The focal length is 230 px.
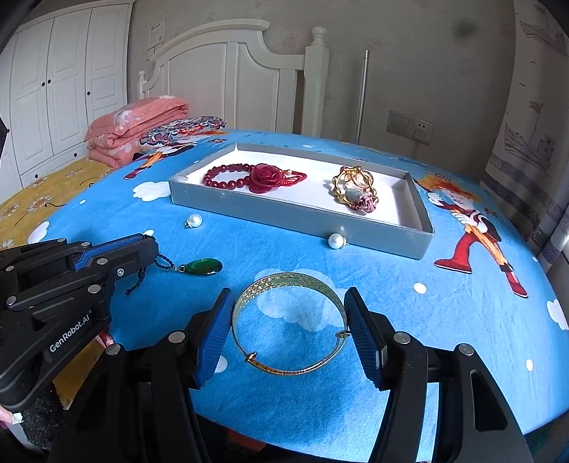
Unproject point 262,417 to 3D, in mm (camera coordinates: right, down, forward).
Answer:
(-12, 97, 91)

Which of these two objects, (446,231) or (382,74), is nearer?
(446,231)

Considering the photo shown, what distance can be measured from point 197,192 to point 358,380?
0.228 meters

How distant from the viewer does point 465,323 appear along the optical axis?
132mm

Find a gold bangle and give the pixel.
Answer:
[288,321]

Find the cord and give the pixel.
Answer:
(163, 262)

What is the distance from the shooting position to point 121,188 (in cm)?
30.7

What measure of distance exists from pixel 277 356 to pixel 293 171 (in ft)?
0.871

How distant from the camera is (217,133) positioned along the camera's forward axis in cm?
55.9

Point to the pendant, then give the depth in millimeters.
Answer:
(204, 267), 175 millimeters

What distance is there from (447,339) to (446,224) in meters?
0.185

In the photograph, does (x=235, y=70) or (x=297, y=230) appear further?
(x=235, y=70)

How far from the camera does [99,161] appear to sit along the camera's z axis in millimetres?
988

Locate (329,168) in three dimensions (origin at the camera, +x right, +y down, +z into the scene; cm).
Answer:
(6.8, -9.7, 33.9)

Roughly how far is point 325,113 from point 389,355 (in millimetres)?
943

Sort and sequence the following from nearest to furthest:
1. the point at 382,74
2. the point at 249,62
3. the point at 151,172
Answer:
the point at 151,172 → the point at 382,74 → the point at 249,62

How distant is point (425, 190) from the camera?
1.120ft

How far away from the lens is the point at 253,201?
0.218 meters

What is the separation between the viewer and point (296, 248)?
0.204 meters

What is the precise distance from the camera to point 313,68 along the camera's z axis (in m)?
0.700
